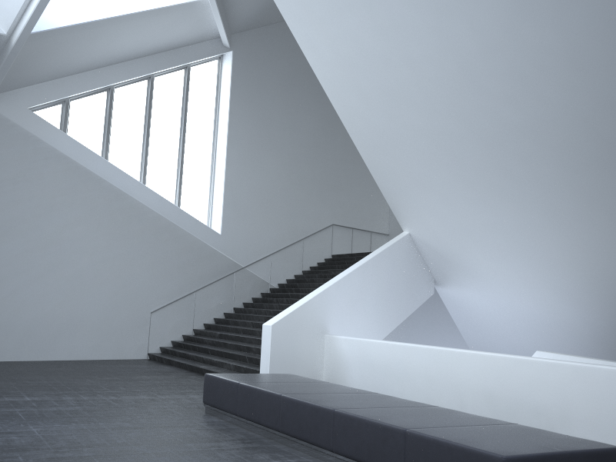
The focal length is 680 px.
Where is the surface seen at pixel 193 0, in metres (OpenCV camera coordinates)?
(-3.07, -6.18, 18.00)

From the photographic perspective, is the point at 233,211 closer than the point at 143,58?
No

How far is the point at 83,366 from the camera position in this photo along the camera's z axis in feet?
51.4

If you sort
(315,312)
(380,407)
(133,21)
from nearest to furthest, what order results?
(380,407)
(315,312)
(133,21)

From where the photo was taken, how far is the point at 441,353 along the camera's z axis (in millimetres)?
11399

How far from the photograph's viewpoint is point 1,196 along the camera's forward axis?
51.7 feet

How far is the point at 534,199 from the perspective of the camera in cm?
1234

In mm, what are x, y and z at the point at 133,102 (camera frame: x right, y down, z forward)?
(-5013, -3689, 19287)

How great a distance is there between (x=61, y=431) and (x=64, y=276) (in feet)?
31.2

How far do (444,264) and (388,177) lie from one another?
10.2 ft

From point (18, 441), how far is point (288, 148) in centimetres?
1674

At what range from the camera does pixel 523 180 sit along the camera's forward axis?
39.8ft

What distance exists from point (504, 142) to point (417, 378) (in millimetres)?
4276

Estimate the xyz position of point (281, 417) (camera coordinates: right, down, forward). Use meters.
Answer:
(-0.31, 2.20, 8.12)

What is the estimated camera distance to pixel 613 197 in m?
10.7

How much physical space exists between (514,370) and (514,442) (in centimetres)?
431

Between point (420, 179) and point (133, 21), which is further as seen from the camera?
point (133, 21)

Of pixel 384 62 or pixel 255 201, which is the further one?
pixel 255 201

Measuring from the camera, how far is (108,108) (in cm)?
1859

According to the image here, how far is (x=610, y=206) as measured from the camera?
1094 cm

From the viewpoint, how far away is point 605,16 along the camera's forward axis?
819 centimetres

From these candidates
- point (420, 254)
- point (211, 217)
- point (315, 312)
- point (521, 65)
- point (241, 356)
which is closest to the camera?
point (521, 65)

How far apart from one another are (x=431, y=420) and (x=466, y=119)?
6.49m
